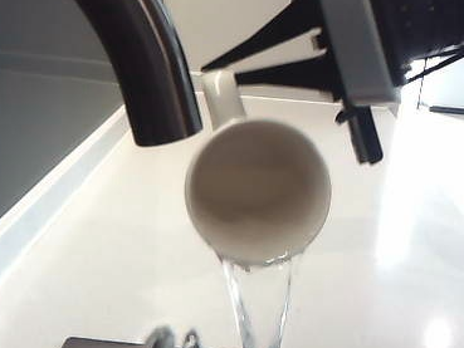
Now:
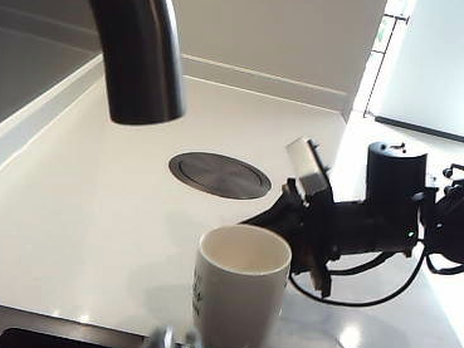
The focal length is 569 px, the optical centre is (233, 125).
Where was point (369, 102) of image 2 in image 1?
[420, 93]
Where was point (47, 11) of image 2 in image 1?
[86, 54]
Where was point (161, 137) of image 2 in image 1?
hidden
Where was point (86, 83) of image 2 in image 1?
hidden
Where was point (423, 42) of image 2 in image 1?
out of view
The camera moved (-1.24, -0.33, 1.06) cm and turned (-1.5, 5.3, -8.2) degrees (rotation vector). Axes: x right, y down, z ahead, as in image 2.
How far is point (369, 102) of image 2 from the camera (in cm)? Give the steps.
Same point in image 1: (420, 93)
Lens distortion: small
With the camera's turn undone = (420, 93) rotated by (1.5, -5.3, 8.2) degrees = (367, 102)
Shift in x = 367 - 369 = -2 px, too small to triangulate
Depth ≈ 443.9 cm
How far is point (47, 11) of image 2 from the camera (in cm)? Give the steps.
Same point in image 1: (86, 54)
Lens distortion: small
With the camera's turn undone = (86, 54) rotated by (1.5, -5.3, 8.2) degrees = (41, 12)
Shift in x = 41 - 47 = -6 px, too small to triangulate
Depth ≈ 85.3 cm
